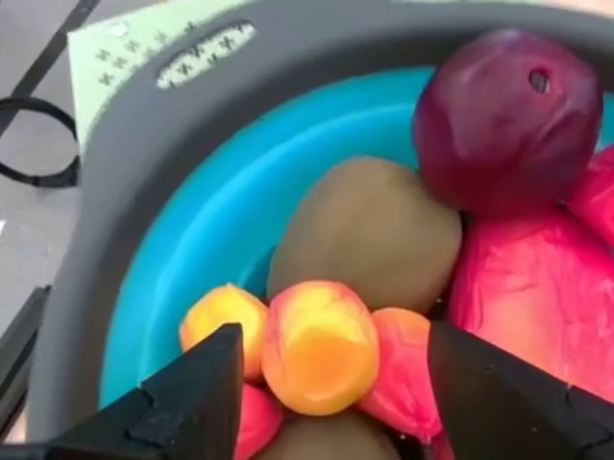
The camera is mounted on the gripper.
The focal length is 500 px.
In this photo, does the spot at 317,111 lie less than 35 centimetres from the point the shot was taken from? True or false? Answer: true
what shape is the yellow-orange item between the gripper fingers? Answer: It's roughly round, like a small ball.
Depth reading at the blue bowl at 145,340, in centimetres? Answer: about 13.7 centimetres
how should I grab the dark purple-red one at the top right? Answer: Open wide and close gently around its sides, since it's round and could roll.
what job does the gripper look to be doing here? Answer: It seems to be picking or placing fake fruit in a blue tub with a grey rim.
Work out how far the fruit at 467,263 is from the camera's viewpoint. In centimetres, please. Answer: about 14.6 centimetres
